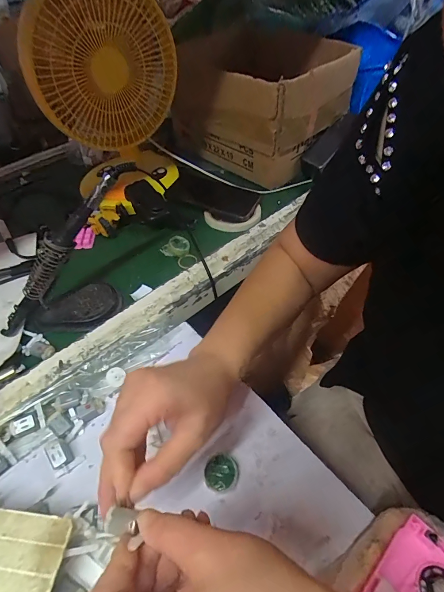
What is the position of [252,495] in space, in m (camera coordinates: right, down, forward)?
(0.030, 0.193, 0.330)

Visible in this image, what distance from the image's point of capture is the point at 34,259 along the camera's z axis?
0.540 metres

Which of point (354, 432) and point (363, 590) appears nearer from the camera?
point (363, 590)

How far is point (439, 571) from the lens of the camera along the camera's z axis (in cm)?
25.5

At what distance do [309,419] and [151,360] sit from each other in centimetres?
22.7

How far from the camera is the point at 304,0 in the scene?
87.1 cm

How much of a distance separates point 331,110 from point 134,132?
352 mm

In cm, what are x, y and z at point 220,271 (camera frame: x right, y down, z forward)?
(-0.3, -3.6, 50.4)

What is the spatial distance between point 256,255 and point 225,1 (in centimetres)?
71.2

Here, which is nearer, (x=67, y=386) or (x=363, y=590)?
(x=363, y=590)

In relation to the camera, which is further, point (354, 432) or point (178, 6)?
point (178, 6)

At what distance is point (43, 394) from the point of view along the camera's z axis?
15.48 inches

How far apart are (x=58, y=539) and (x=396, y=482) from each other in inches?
13.45

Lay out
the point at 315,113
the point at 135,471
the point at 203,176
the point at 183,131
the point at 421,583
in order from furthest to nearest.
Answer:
1. the point at 183,131
2. the point at 203,176
3. the point at 315,113
4. the point at 421,583
5. the point at 135,471

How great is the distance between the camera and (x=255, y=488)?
13.12 inches

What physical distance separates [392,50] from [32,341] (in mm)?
870

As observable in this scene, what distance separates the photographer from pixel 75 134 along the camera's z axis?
508 mm

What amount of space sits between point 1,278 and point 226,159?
454 mm

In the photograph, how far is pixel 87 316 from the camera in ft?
1.512

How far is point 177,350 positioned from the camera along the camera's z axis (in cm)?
43.6

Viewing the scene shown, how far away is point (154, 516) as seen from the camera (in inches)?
8.17

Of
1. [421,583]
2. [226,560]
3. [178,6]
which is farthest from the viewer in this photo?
[178,6]

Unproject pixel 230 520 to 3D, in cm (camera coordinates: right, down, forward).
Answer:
(0.8, 20.8, 31.6)
